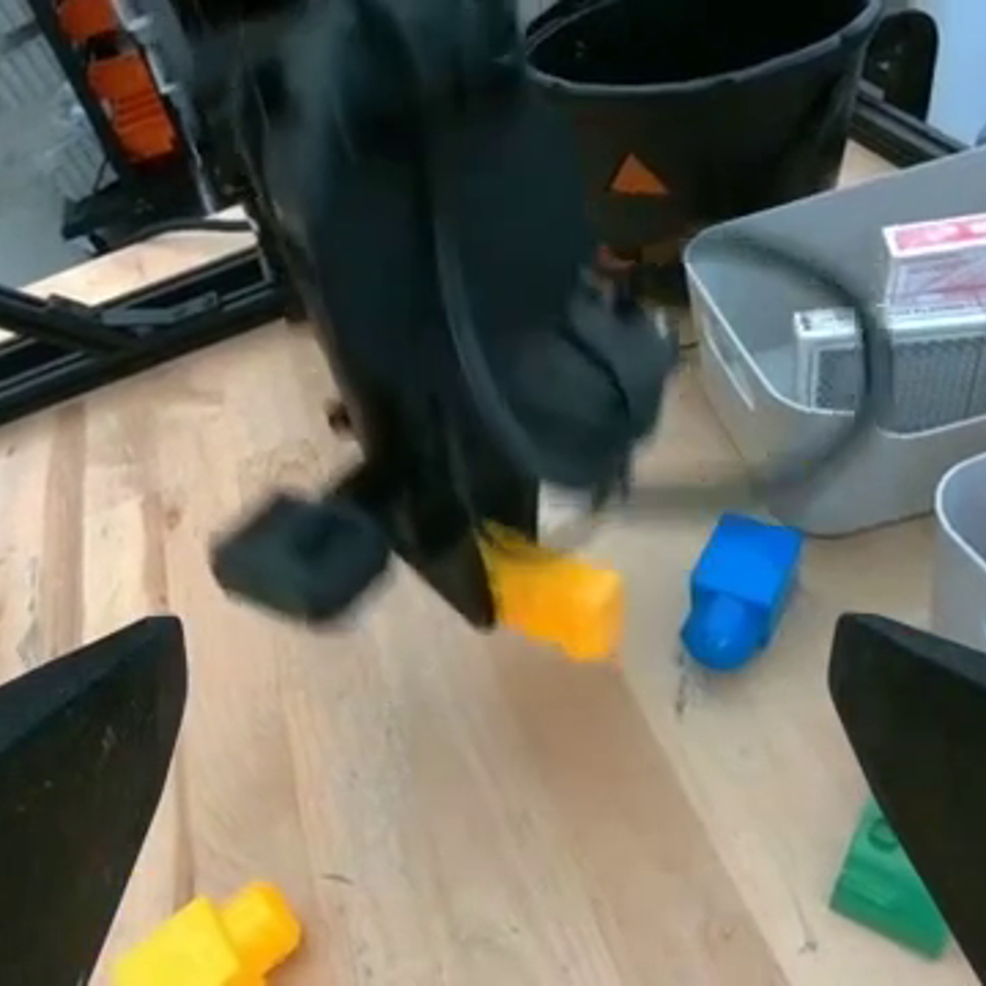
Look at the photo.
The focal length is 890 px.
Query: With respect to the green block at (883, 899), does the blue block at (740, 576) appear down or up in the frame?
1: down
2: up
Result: 2
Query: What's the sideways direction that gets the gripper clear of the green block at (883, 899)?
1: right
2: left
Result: 2
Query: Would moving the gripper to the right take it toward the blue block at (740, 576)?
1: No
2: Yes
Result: 2
